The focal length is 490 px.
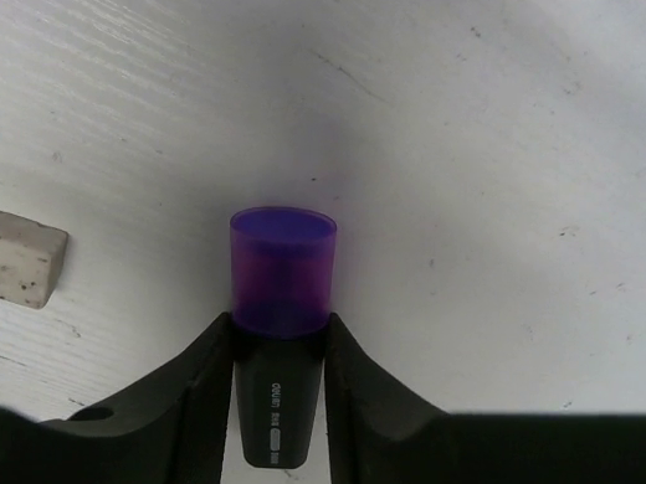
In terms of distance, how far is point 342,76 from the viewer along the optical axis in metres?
0.107

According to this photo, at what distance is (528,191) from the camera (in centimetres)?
12.6

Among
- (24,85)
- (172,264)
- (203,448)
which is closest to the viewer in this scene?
(203,448)

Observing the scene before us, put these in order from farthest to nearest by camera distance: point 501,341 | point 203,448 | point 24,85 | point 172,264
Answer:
point 501,341 > point 172,264 > point 24,85 > point 203,448

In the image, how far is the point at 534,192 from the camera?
12.6cm

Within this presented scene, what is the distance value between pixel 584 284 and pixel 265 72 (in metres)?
0.109

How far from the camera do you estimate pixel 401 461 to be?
0.043 m

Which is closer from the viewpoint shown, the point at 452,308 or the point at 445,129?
the point at 445,129

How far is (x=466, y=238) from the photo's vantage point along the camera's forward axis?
0.133 m

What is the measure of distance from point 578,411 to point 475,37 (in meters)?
0.145

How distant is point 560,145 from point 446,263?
4.1cm

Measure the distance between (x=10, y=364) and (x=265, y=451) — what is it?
0.293ft

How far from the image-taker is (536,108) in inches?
4.48

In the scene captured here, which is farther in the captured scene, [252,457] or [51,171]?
[252,457]

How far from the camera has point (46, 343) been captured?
5.85 inches

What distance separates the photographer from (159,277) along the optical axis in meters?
0.136

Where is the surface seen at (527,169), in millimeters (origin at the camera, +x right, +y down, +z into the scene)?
(50, -18, 122)

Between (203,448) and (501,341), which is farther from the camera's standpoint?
(501,341)

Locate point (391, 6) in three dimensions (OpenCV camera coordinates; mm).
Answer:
(14, -47, 100)

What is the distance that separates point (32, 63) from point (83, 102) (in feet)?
0.039

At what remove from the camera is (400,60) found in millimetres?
106

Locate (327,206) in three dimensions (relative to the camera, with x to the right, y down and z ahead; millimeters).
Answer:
(1, -9, 126)

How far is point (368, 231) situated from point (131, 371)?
0.306 ft
